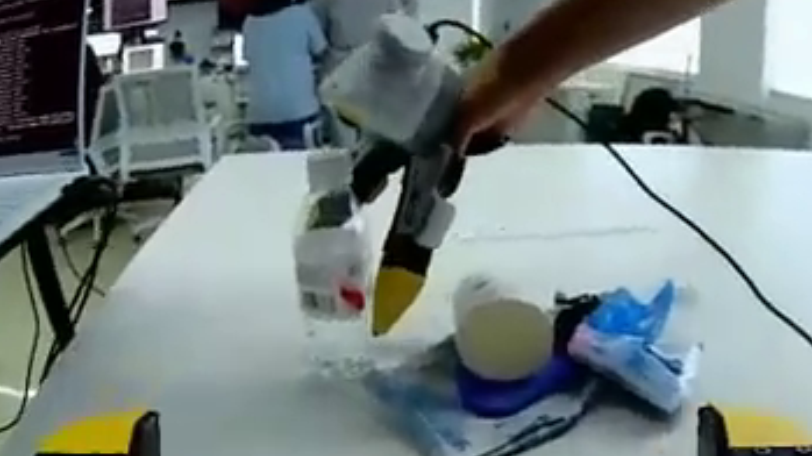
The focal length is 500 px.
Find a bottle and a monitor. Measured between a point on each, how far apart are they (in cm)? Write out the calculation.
Bottle: at (331, 245), depth ≈ 34.2 cm
Monitor: at (17, 87), depth ≈ 39.4 cm
Difference in the image plane ≈ 40.4 cm
Depth difference = 39.4 - 34.2 = 5.2 cm
Total distance = √(difference in the image plane² + depth difference²) = √(40.4² + 5.2²) = 40.7 cm
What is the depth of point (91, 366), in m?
0.36
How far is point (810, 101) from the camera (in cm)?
203.3
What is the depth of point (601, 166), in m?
1.05
